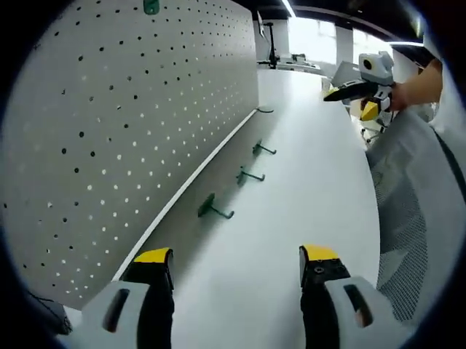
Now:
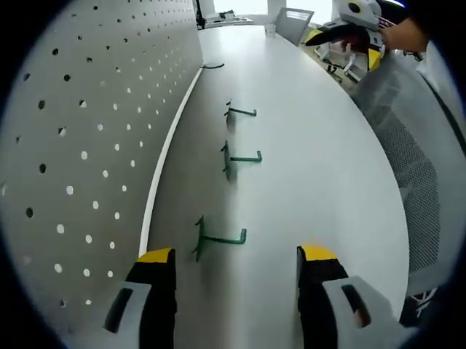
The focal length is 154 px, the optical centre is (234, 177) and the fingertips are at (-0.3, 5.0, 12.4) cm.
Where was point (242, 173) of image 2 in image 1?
[247, 183]
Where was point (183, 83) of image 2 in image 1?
[234, 119]
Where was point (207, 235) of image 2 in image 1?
[212, 206]
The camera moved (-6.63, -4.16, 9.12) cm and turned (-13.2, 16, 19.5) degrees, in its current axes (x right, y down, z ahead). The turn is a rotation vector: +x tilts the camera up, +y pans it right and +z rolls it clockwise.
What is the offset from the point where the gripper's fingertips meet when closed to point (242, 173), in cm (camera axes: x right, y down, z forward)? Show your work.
In image 1: (247, 183)
Lens distortion: small
With the camera's turn undone = (247, 183) rotated by (13.2, -16, -19.5) degrees = (199, 150)
Shift in x = 199 - 242 = -43 px
Pixels from centre = 199 - 234 = -35 px
Depth = (focal length × move right - pixels from centre × move ahead) / shift = (154 × (-6.63) - (-35) × 9.12) / (-43) = (-1021.02 - (-319.2)) / (-43) = -701.82 / (-43) = 16.3 cm
Right of the camera = (x - centre x) × depth / focal length = (242 - 234) × 16.3 / 154 = 0.8 cm
Down from the camera = (y - centre y) × depth / focal length = (173 - 177) × 16.3 / 154 = -0.4 cm
From the fingertips = (right, down, depth) - fingertips = (0.8, -0.4, 16.3) - (-0.3, 5.0, 12.4) = (1.1, -5.4, 3.9) cm
Would closing now pinch that exact spot? no
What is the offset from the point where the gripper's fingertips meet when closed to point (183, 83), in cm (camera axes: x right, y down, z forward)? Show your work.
In image 1: (234, 119)
Lens distortion: too large to triangulate
Depth by eye ≈ 22.9 cm
Right of the camera ≈ -9.2 cm
Down from the camera ≈ -17.1 cm
From the fingertips = (right, down, depth) - fingertips = (-9.2, -17.1, 22.9) - (-0.3, 5.0, 12.4) = (-8.9, -22.1, 10.5) cm
Would closing now pinch that exact spot? no
